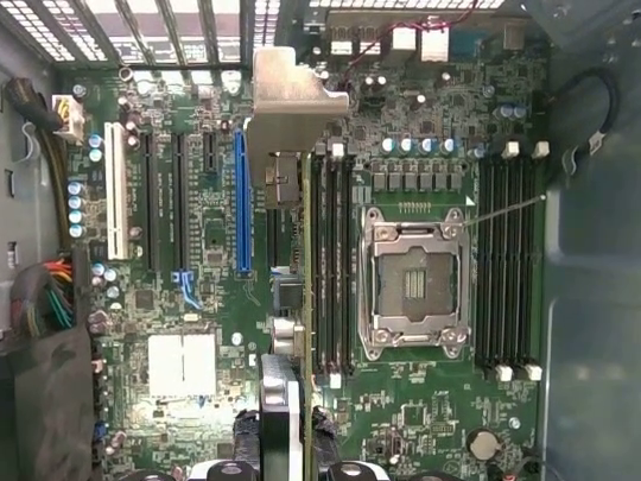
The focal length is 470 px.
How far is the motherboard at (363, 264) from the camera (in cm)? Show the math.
True size ≈ 30.2 cm
Edges: (93, 264), (540, 264)
Size in the image = 540 − 93 = 447 px
Depth = focal length × true size ÷ size in the image = 470 × 30.2 ÷ 447 = 31.8 cm
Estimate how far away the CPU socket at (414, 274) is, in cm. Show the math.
True size ≈ 8.3 cm
Edges: (414, 222), (414, 346)
Size in the image = 346 − 222 = 124 px
Depth = focal length × true size ÷ size in the image = 470 × 8.3 ÷ 124 = 31.5 cm
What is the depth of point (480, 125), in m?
0.313
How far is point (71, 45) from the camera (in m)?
0.269
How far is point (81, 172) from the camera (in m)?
0.306
